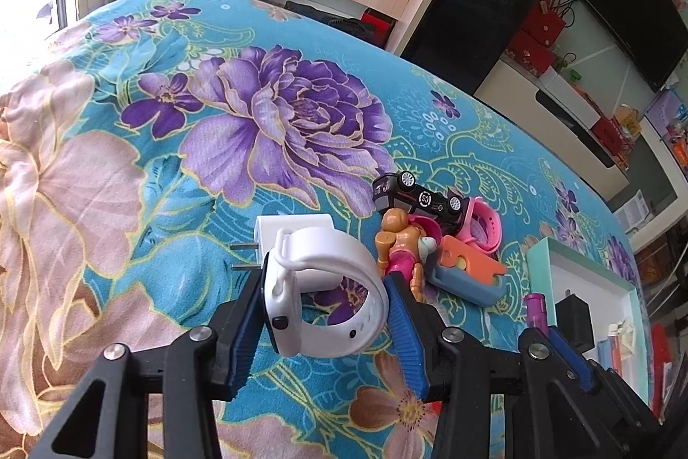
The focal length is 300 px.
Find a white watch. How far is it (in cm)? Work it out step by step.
Position in the image: (308, 260)
Opposite edges: (263, 292), (386, 292)
Size in pixels = 386 - 263 = 123 px
Actual size ≈ 4.2 cm
Distance from the camera = focal length * actual size / size in pixels = 300 * 4.2 / 123 = 10.2 cm
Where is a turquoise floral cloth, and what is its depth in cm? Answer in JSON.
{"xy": [88, 207], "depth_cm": 14.2}
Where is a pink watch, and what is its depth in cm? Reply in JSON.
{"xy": [482, 229], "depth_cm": 25.1}
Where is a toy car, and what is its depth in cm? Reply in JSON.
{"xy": [392, 189], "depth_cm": 19.8}
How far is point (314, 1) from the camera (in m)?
1.32
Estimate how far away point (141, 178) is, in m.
0.17
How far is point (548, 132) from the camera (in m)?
1.18
